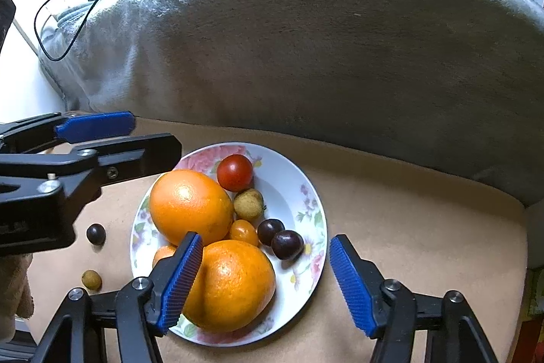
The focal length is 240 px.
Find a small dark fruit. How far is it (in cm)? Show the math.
Location: (286, 243)
Endpoints: (271, 245), (303, 245)
Size in pixels = 303 - 271 = 32 px
Real size: about 2.4 cm
Distance from the camera = focal length * real size / size in pixels = 240 * 2.4 / 32 = 18.0 cm
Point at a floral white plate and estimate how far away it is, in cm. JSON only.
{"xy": [291, 198], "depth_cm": 19.5}
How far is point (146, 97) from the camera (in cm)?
22.8
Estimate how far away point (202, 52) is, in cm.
16.1
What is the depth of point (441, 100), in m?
0.12
